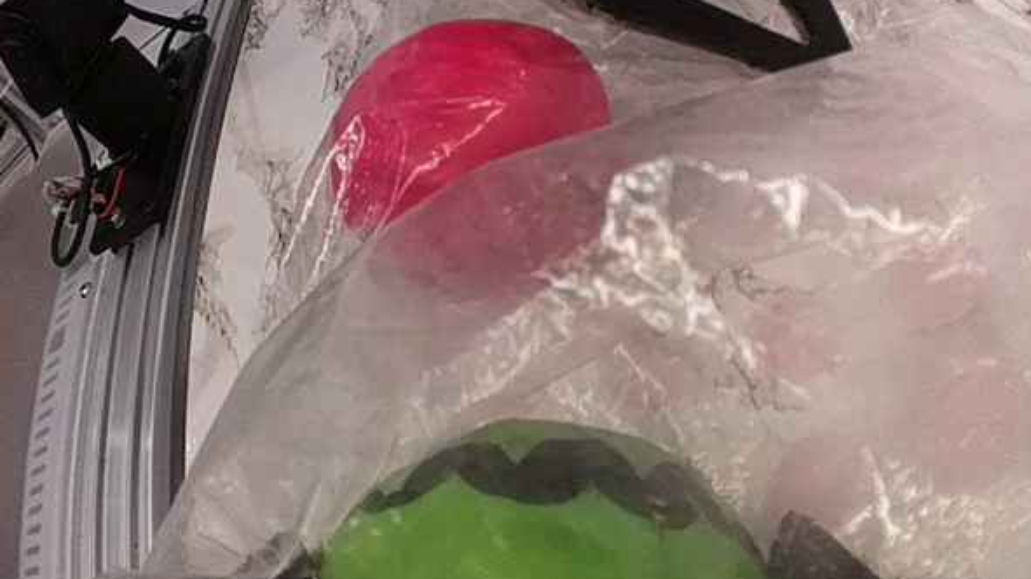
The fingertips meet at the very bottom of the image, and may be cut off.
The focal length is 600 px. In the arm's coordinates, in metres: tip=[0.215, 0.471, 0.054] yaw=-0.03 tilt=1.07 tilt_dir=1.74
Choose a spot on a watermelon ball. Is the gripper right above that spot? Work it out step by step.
Watermelon ball: at (541, 557)
Spot straight below the gripper: (536, 570)
Gap right in the image ≈ 0.010 m
Gap up in the image ≈ -0.001 m
Image right, in the arm's axes = (cos(yaw), sin(yaw)) = (cos(-0.03), sin(-0.03)) = (1.000, -0.030)
Image up, in the arm's axes = (-sin(yaw), cos(yaw)) = (0.030, 1.000)
Move = gap right × image right + gap up × image up = 0.010 × (1.000, -0.030) + (-0.001) × (0.030, 1.000) = (0.010, -0.001) m
Target = tip + move = (0.215, 0.471) + (0.010, -0.001) = (0.225, 0.470) m
Distance to move = √(0.010² + (-0.001)²) = 0.010 m
Lined up (within 0.02 m)? 0.010 < 0.02, so yes
